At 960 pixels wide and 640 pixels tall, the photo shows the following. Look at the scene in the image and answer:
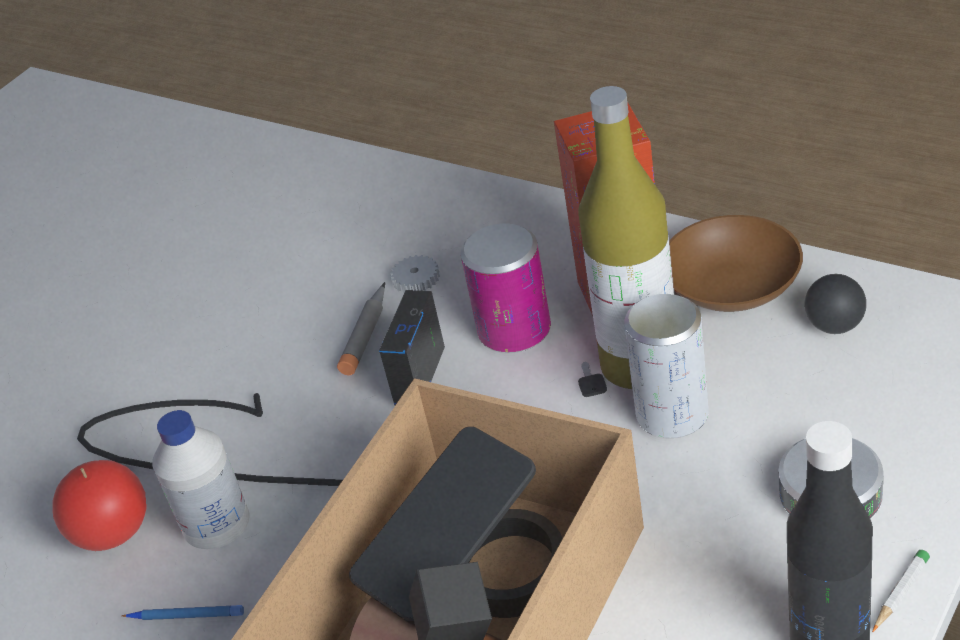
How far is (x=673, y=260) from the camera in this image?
1.465 meters

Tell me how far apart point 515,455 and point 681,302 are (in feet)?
0.721

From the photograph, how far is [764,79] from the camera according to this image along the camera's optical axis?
125.05 inches

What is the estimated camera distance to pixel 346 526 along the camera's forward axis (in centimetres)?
118.0

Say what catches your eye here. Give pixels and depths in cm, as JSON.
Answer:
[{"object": "box", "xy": [412, 342], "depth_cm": 136.2}, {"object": "gear", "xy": [415, 274], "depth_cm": 153.2}]

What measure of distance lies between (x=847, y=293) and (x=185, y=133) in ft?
2.911

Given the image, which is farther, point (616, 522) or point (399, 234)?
point (399, 234)

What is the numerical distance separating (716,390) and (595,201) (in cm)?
22.9

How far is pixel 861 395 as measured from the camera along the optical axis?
51.87 inches

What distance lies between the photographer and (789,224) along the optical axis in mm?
2794

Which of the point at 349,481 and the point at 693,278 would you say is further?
the point at 693,278

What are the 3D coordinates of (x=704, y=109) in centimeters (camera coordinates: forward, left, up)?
(312.7, -48.1, 45.1)

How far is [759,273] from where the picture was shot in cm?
145.8

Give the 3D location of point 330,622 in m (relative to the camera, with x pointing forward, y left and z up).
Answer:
(1.186, 0.121, -0.246)

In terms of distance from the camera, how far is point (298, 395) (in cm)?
143.7

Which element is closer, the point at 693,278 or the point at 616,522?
the point at 616,522

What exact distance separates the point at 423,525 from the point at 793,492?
0.309 metres

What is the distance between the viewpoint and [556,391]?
4.540 ft
